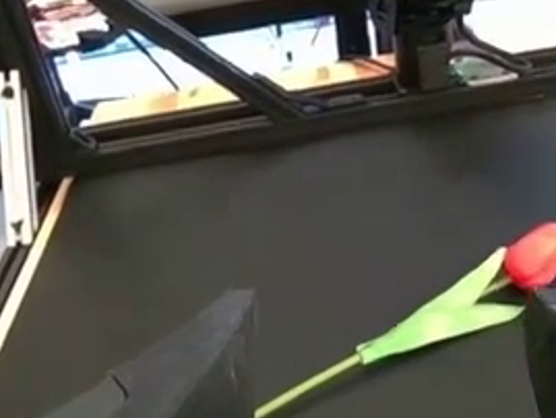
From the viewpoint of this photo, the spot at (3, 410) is 396 mm away.
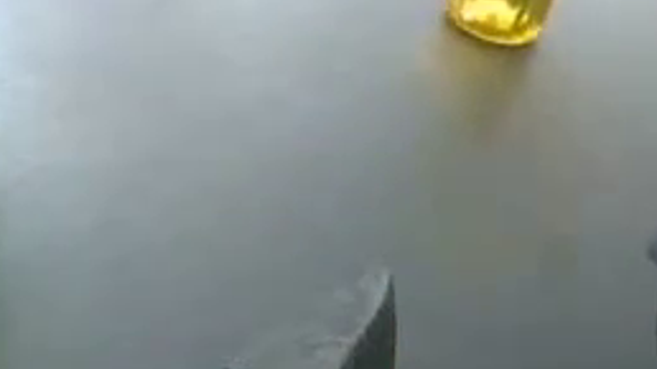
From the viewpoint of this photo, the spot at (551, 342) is 317 mm away.
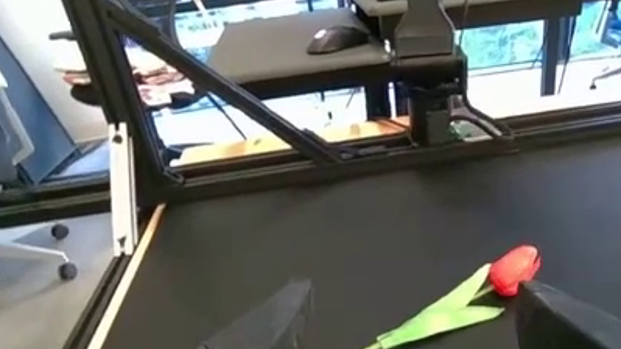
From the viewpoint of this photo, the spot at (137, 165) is 628 mm away.
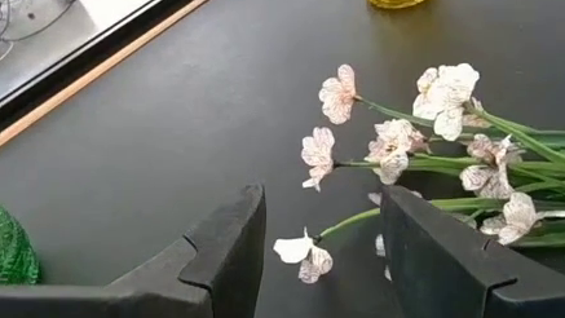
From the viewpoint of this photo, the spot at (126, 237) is 268 mm away.
